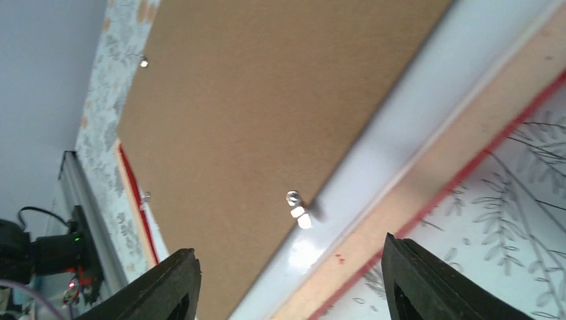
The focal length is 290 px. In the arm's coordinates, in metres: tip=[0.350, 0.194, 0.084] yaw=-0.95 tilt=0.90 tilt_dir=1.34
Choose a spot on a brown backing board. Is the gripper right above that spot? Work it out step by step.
Brown backing board: pixel (262, 86)
Spot straight below the gripper: (370, 248)
Offset right in the image: about -0.075 m
Offset up in the image: about 0.109 m
Image right, in the arm's axes = (cos(yaw), sin(yaw)) = (cos(-0.95), sin(-0.95)) = (0.582, -0.813)
Image up, in the arm's axes = (-sin(yaw), cos(yaw)) = (0.813, 0.582)
Move = offset right * image right + offset up * image up = -0.075 * (0.582, -0.813) + 0.109 * (0.813, 0.582) = (0.045, 0.124) m
Target = tip + move = (0.350, 0.194) + (0.045, 0.124) = (0.395, 0.318) m
Length of the move = sqrt(0.045^2 + 0.124^2) = 0.132 m
Lined up (within 0.02 m)? 0.132 >= 0.02, so no
